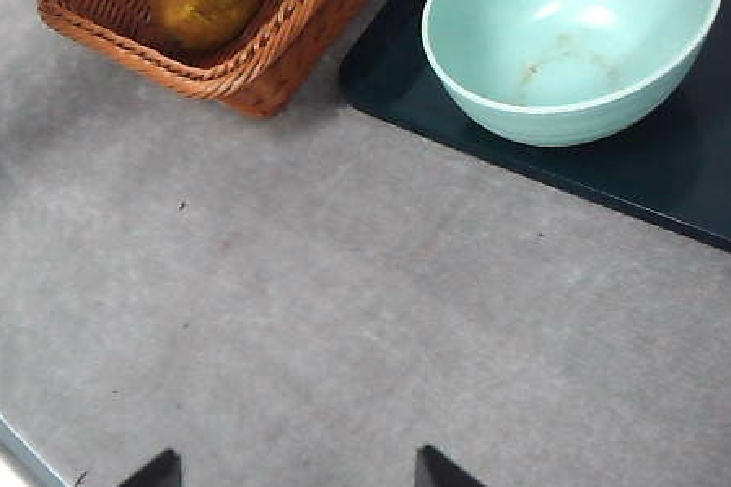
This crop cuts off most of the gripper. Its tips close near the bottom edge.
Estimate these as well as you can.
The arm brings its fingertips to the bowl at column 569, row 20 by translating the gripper 13.5 cm to the right, 6.7 cm up and 28.5 cm forward.
